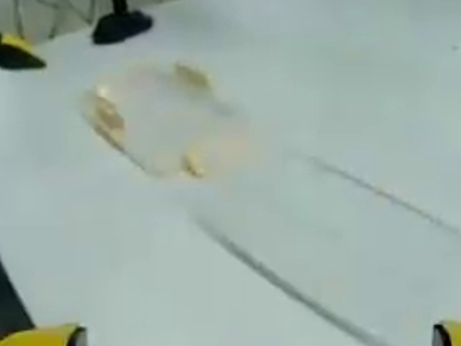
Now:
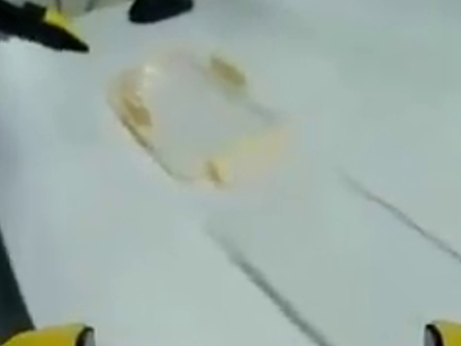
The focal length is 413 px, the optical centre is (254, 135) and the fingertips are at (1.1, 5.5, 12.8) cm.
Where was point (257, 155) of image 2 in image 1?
[229, 148]
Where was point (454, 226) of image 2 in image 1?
[426, 196]
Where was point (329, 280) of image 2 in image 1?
[313, 252]
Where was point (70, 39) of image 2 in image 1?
[30, 58]
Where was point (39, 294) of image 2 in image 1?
[34, 289]
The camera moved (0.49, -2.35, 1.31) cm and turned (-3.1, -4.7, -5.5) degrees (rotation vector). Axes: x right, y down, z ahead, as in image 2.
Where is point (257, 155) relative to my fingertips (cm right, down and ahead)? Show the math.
In image 1: (229, 148)
Lens distortion: small
With the camera's turn undone = (229, 148) rotated by (3.1, 4.7, 5.5) degrees = (263, 125)
Parallax in y = 125 − 155 = -30 px
Pixels from centre = 125 − 135 = -10 px
Depth = (focal length × move down − pixels from centre × move ahead) / parallax = (413 × (-2.35) − (-10) × 1.31) / (-30) = (-970.55 − (-13.1)) / (-30) = -957.45 / (-30) = 31.9 cm
Right of the camera = (x − centre x) × depth / focal length = (257 − 254) × 31.9 / 413 = 0.2 cm
Down from the camera = (y − centre y) × depth / focal length = (155 − 135) × 31.9 / 413 = 1.5 cm
Offset = (right, down, depth) − fingertips = (0.2, 1.5, 31.9) − (1.1, 5.5, 12.8) = (-0.9, -4.0, 19.1) cm
Between the fingers? no
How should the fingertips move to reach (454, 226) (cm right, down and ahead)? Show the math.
In image 1: (426, 196)
Lens distortion: too large to triangulate
Depth by eye ≈ 26.3 cm
Right of the camera ≈ 14.1 cm
Down from the camera ≈ 6.5 cm
Offset = (right, down, depth) − fingertips = (14.1, 6.5, 26.3) − (1.1, 5.5, 12.8) = (13.0, 1.0, 13.5) cm
Between the fingers? no
